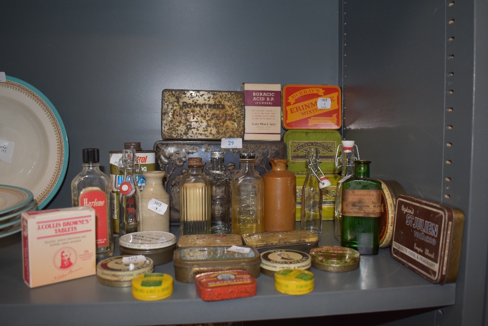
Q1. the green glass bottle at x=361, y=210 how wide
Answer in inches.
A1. 2.4 in.

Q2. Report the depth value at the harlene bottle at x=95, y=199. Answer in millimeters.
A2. 685 mm.

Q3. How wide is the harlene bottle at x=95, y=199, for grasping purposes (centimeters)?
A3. 5.7 cm.

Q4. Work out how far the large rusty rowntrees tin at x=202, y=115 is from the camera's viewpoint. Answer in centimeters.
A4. 86.5 cm.

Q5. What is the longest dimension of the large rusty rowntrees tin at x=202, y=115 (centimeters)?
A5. 15.6 cm.

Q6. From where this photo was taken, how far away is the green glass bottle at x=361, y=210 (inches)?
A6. 27.2 in.

